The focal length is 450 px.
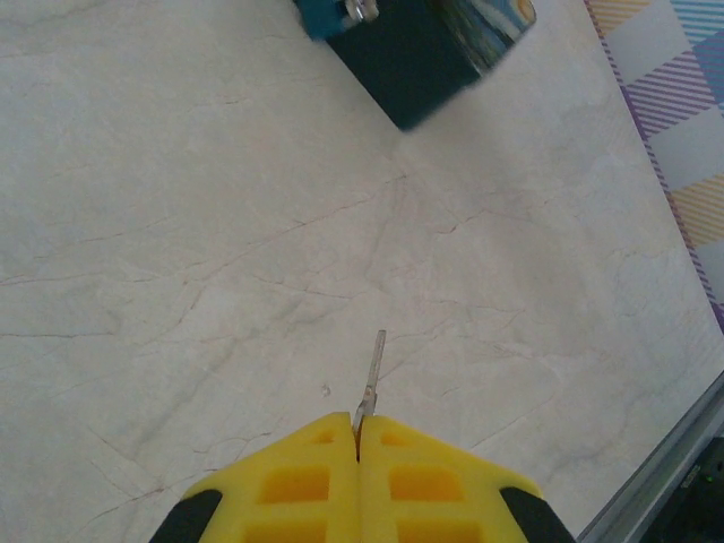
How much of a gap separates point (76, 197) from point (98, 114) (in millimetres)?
45

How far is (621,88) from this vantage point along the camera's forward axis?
680mm

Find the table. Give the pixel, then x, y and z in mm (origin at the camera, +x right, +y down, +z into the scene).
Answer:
[171, 227], at (-88, -22, 213)

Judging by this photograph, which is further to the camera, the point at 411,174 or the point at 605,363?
the point at 605,363

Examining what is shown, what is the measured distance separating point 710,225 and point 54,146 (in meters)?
0.771

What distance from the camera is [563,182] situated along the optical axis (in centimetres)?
44.6

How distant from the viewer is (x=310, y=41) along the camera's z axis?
300mm

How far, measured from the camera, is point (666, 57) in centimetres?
63.1

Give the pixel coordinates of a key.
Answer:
(376, 367)

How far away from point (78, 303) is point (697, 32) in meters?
0.794

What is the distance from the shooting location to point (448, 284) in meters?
0.309

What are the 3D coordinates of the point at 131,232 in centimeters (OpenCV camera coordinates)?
(-10.2, -1.9, 20.2)

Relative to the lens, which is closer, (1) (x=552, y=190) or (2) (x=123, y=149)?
(2) (x=123, y=149)

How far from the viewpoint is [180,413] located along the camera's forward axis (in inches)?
7.57

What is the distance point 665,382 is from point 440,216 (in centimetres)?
32.4

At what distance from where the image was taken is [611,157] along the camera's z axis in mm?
533

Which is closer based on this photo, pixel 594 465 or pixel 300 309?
pixel 300 309

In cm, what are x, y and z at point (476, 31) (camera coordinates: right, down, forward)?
(7.7, -15.3, 27.9)

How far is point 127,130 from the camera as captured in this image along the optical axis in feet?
0.701
